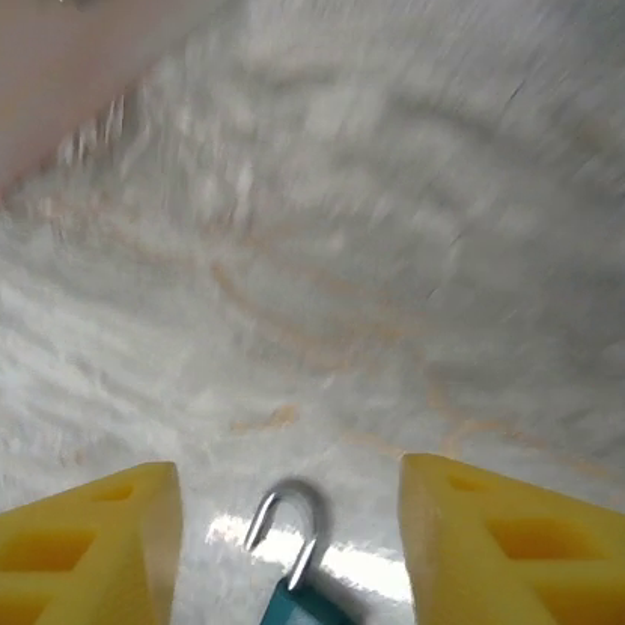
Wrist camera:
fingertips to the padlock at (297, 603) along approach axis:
3.3 centimeters.
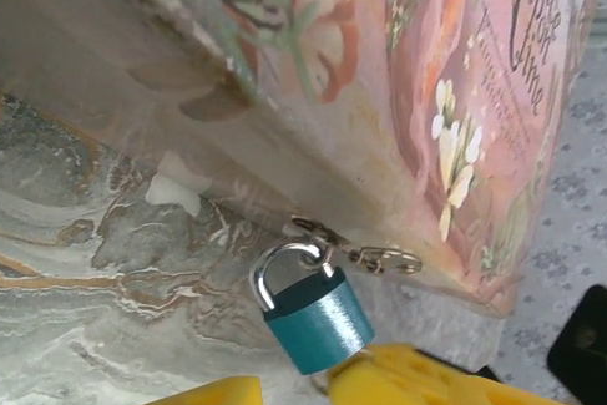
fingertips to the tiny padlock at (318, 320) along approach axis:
3.7 centimeters.
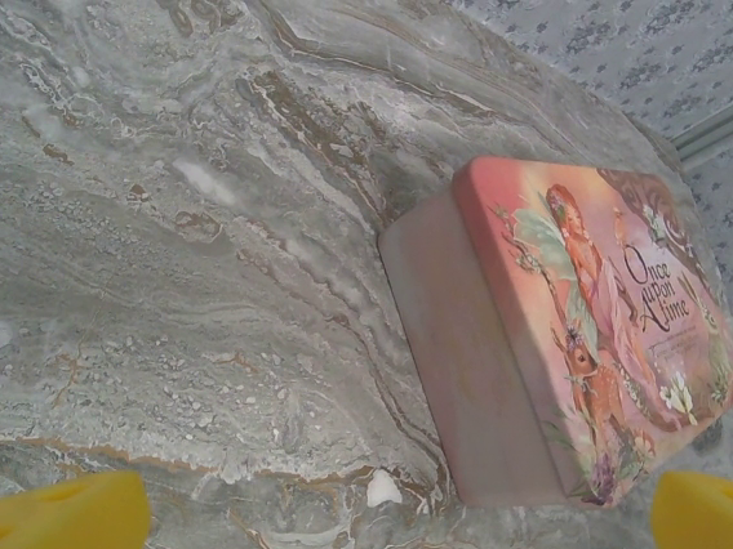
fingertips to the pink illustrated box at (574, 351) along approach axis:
14.6 centimeters.
